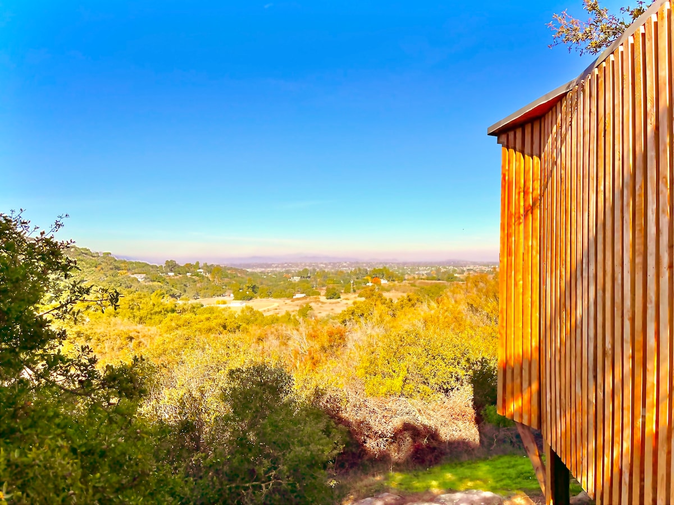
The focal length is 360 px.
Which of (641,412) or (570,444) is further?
(570,444)

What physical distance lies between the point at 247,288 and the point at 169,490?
28.1 m

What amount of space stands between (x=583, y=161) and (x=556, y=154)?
1.82 feet

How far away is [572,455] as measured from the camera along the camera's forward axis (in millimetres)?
2643

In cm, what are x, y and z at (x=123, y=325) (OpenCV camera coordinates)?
(-1032, 352, 1730)

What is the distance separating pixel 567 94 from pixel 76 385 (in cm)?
553

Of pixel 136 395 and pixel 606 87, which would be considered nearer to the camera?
pixel 606 87

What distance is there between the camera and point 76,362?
3.51 metres

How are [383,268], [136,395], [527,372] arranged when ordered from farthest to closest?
[383,268]
[136,395]
[527,372]

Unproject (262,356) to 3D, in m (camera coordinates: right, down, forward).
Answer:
(-2.44, 3.40, 11.73)

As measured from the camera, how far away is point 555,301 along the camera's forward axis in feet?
9.59

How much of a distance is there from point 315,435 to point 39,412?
566cm

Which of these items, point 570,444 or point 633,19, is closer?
point 570,444

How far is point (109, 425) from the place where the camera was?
2.78 meters

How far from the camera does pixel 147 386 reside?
27.0 ft

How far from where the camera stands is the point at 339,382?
1111cm

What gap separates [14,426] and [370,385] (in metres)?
10.4

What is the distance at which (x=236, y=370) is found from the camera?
822cm

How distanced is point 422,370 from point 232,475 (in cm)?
723

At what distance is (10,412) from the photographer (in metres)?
2.19

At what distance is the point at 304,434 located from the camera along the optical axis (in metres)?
7.01

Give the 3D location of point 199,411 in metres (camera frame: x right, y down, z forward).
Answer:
(-3.03, 3.50, 7.84)

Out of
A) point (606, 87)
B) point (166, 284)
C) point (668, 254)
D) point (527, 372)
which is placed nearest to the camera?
point (668, 254)
